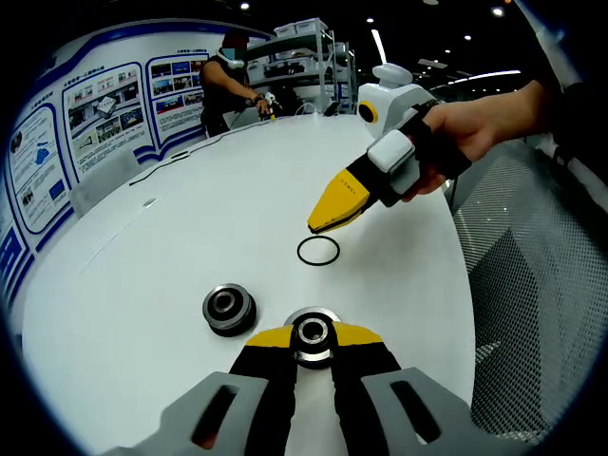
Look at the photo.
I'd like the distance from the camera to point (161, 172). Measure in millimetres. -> 595 millimetres
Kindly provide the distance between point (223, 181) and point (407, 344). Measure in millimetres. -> 420 millimetres
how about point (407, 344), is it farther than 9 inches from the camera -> Nope
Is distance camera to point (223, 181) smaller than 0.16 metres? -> Nope
